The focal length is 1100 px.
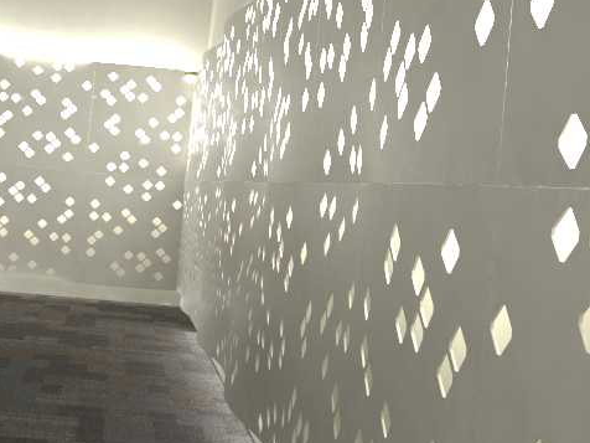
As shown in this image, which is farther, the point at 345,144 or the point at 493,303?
the point at 345,144

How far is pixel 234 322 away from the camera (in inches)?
133

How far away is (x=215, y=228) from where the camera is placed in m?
4.45

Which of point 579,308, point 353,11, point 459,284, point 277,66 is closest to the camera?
point 579,308

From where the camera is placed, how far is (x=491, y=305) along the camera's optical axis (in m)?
1.18

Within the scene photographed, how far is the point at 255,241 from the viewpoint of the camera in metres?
3.16

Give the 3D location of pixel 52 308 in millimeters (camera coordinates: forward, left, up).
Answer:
(5896, 1311, -473)

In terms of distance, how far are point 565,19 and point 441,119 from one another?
313mm

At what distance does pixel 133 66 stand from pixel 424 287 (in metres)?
5.21

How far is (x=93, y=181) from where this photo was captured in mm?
6395

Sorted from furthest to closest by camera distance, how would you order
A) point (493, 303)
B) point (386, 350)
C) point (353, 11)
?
point (353, 11), point (386, 350), point (493, 303)

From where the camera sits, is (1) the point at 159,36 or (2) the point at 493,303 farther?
(1) the point at 159,36

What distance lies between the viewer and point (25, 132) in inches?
248

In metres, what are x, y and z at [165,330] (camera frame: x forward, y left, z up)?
(5.49, 0.65, -0.54)

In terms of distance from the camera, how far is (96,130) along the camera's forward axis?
6380mm

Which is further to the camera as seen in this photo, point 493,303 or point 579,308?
point 493,303

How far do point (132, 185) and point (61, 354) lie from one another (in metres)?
2.14

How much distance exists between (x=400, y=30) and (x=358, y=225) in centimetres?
37

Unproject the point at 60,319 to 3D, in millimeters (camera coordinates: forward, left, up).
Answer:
(5482, 1180, -495)

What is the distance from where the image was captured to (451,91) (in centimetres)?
133

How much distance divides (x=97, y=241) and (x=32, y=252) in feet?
1.26

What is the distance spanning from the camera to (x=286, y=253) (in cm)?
248

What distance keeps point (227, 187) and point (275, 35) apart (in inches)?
35.0
